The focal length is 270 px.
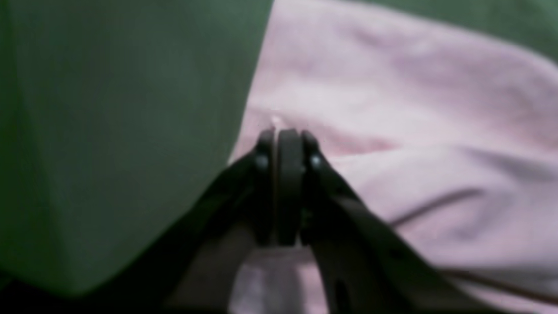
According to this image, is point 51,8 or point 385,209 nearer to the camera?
point 385,209

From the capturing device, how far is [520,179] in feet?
0.444

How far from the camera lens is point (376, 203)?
0.436 ft

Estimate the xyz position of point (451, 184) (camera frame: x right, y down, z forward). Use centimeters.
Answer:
(8.4, 1.4, 13.2)

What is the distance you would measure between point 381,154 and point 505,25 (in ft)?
0.357

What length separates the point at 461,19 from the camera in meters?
0.157

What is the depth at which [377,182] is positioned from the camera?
5.33 inches

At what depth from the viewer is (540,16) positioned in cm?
15.7

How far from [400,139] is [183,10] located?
5.61 inches

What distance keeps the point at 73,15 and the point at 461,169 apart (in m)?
0.232

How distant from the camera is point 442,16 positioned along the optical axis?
0.158 m

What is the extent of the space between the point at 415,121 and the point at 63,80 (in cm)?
19.5

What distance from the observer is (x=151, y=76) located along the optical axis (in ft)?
0.508

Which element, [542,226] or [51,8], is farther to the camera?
[51,8]

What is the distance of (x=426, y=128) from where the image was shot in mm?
142

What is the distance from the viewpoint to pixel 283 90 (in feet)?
0.492

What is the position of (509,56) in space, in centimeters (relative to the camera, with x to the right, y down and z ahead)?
(12.9, -5.6, 15.2)

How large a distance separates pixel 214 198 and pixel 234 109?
0.080m

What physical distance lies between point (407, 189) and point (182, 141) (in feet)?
0.384

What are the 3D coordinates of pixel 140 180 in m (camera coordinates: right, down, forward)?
(-0.073, 0.012, 0.143)
